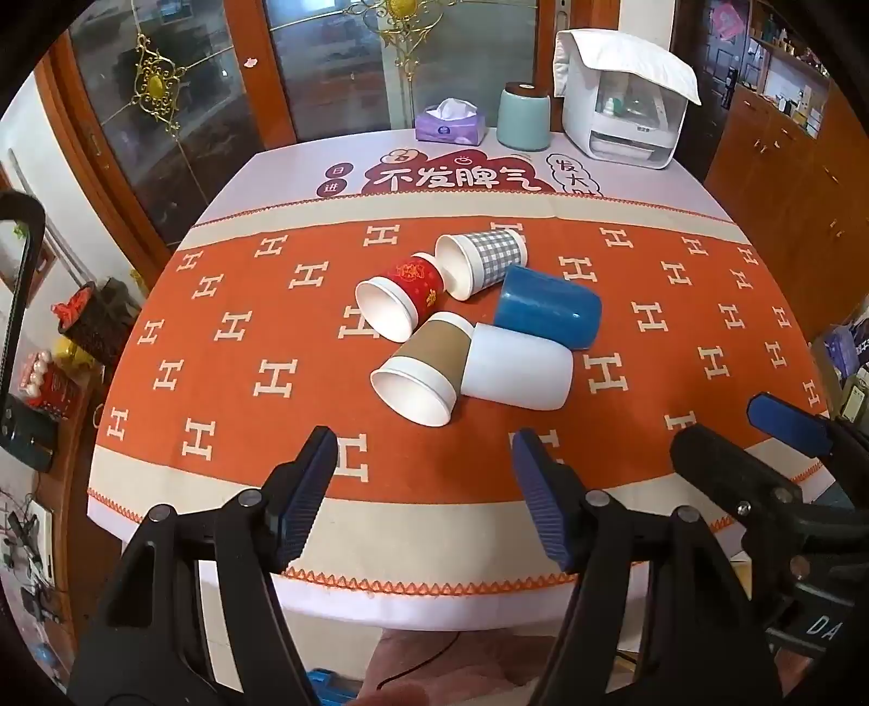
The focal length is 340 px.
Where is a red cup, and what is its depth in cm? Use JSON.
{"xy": [396, 300], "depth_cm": 29.9}
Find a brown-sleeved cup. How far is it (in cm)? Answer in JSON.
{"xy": [421, 380], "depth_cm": 25.0}
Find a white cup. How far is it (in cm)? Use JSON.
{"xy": [514, 369], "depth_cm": 26.8}
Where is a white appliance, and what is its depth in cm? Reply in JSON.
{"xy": [625, 92], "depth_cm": 44.4}
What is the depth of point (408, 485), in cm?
27.1
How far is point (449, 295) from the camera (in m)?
0.382
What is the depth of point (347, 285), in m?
0.400
